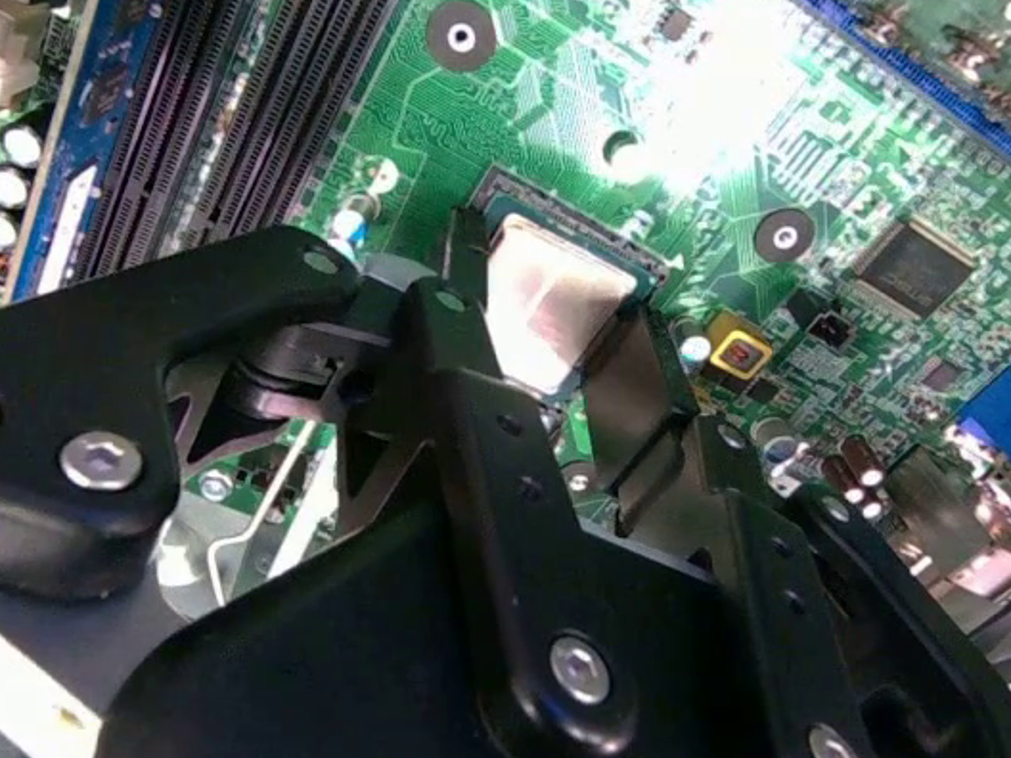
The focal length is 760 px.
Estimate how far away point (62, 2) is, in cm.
11.6
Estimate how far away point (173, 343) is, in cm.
8.4
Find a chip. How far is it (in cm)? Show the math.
Location: (914, 268)
Edges: (886, 302), (942, 236)
Size in the image = sqrt((942 - 886)^2 + (302 - 236)^2) = 87 px
Real size ≈ 1.7 cm
Distance = focal length * real size / size in the image = 760 * 1.7 / 87 = 14.9 cm
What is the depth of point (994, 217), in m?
0.152
